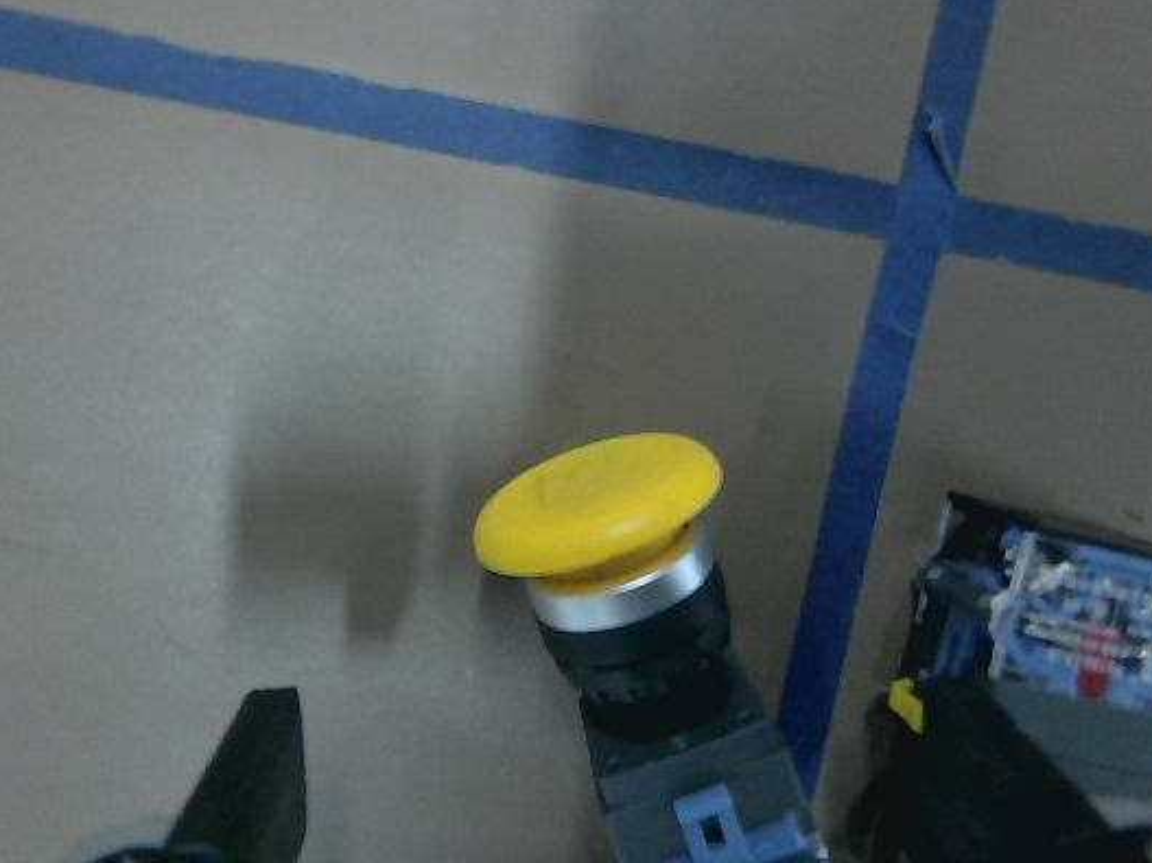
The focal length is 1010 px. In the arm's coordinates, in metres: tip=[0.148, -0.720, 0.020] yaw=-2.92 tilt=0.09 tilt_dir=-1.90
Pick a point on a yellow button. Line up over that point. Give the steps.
Yellow button: at (602, 501)
Going straight down, the gripper lands at: (602, 705)
Error right in the picture: about -0.001 m
Error up in the picture: about 0.035 m
Picture right, in the arm's axes = (cos(yaw), sin(yaw)) = (cos(-2.92), sin(-2.92)) = (-0.976, -0.220)
Picture up, in the arm's axes = (-sin(yaw), cos(yaw)) = (0.220, -0.976)
Move = error right * picture right + error up * picture up = -0.001 * (-0.976, -0.220) + 0.035 * (0.220, -0.976) = (0.009, -0.034) m
Target = tip + move = (0.148, -0.720) + (0.009, -0.034) = (0.157, -0.754) m
Distance to move = sqrt(0.009^2 + (-0.034)^2) = 0.035 m
Lined up to begin with (within 0.02 m)? 0.035 >= 0.02, so no
